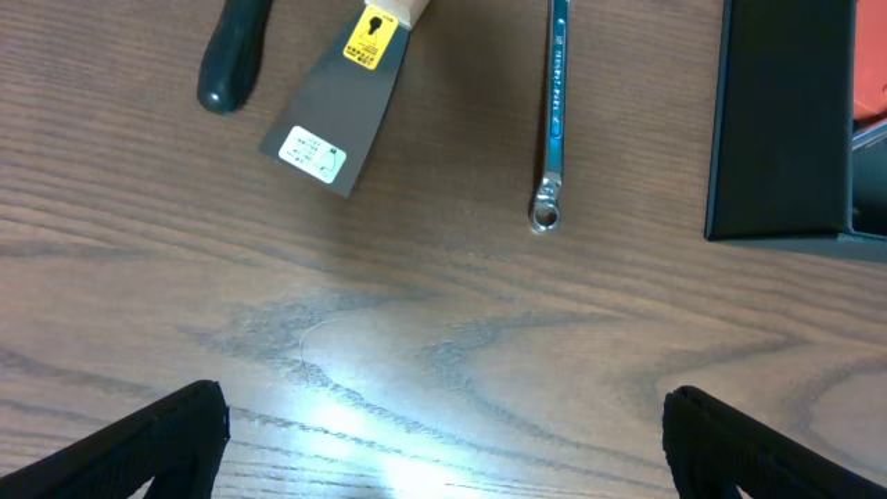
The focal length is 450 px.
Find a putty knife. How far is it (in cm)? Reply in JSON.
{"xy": [322, 136], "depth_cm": 22.6}
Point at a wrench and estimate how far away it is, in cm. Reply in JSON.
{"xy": [546, 212], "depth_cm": 24.2}
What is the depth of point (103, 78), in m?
0.222
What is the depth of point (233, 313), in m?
0.226
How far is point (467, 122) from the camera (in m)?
0.241
